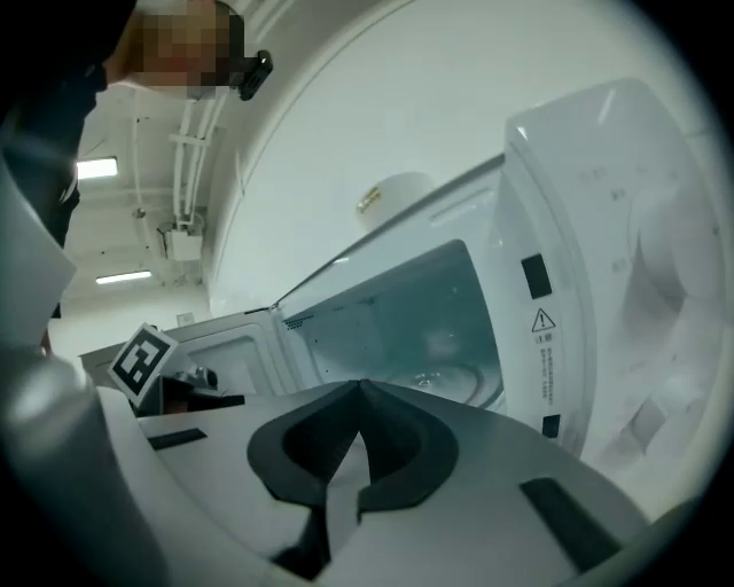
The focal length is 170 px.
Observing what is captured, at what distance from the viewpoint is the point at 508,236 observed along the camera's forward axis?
0.078 m

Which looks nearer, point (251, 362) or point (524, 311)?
point (524, 311)

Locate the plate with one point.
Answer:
(459, 373)

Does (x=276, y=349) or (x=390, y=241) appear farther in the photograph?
(x=276, y=349)

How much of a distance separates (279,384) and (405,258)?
283 millimetres

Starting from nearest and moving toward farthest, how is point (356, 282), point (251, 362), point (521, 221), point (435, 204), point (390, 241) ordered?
point (521, 221), point (435, 204), point (390, 241), point (356, 282), point (251, 362)

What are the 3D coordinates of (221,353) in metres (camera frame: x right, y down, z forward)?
(-0.229, 0.096, 0.217)

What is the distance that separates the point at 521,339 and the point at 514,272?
40 millimetres

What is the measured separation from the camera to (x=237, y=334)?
234 millimetres

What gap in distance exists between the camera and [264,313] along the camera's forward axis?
263 millimetres

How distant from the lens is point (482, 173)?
79mm

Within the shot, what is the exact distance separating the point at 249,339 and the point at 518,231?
1.109 ft

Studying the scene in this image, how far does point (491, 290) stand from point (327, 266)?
15.1cm

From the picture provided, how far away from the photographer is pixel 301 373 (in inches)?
11.19

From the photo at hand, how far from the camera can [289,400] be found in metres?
0.073

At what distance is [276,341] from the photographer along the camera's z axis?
26.8 centimetres

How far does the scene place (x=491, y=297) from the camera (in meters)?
0.090

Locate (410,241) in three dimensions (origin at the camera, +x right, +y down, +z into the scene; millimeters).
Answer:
(30, -37, 118)
